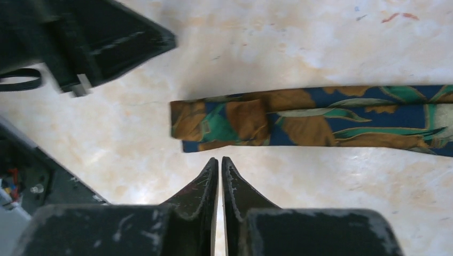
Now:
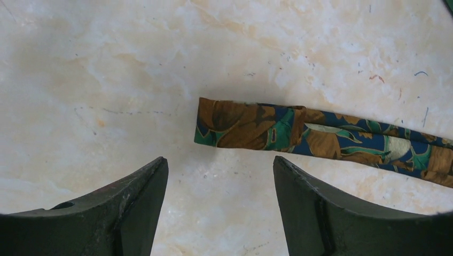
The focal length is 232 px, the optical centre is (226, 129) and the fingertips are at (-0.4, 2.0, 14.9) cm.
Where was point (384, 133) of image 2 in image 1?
[432, 101]
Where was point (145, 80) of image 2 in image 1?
[145, 81]
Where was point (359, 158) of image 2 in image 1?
[371, 142]
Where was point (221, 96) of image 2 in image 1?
[195, 82]
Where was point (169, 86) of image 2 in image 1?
[159, 82]
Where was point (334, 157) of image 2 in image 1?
[327, 144]
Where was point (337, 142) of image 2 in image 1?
[327, 126]
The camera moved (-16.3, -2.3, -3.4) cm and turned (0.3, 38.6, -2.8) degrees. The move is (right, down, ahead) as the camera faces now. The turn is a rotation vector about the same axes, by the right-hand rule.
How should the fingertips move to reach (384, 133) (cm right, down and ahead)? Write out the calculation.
Same point in image 1: (432, 101)
Lens distortion: small
With the camera's turn undone = (432, 101) rotated by (-0.3, -38.6, 2.8) degrees = (239, 113)
Parallax in x = 239 − 384 = -145 px
Pixels from centre = 239 − 226 = 13 px
Depth = (focal length × move right − pixels from centre × move ahead) / parallax = (232 × (-16.3) − 13 × (-3.4)) / (-145) = (-3781.6 − (-44.2)) / (-145) = -3737.4 / (-145) = 25.8 cm
Right of the camera ≈ 17.8 cm
Down from the camera ≈ 0.5 cm
Offset = (right, down, depth) − fingertips = (17.8, 0.5, 25.8) − (-0.4, 2.0, 14.9) = (18.2, -1.5, 10.9) cm
Would the fingertips close on that exact spot? no
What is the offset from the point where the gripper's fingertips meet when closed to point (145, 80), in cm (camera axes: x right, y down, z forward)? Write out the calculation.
Same point in image 1: (145, 81)
Lens distortion: small
With the camera's turn undone = (145, 81) rotated by (-0.3, -38.6, 2.8) degrees = (-136, 33)
Parallax in x = -136 − 145 = -281 px
Pixels from centre = -136 − 226 = -362 px
Depth = (focal length × move right − pixels from centre × move ahead) / parallax = (232 × (-16.3) − (-362) × (-3.4)) / (-281) = (-3781.6 − 1230.8) / (-281) = -5012.4 / (-281) = 17.8 cm
Right of the camera = (x − centre x) × depth / focal length = (145 − 226) × 17.8 / 232 = -6.2 cm
Down from the camera = (y − centre y) × depth / focal length = (80 − 129) × 17.8 / 232 = -3.8 cm
Offset = (right, down, depth) − fingertips = (-6.2, -3.8, 17.8) − (-0.4, 2.0, 14.9) = (-5.8, -5.8, 2.9) cm
Would the fingertips close on that exact spot? no
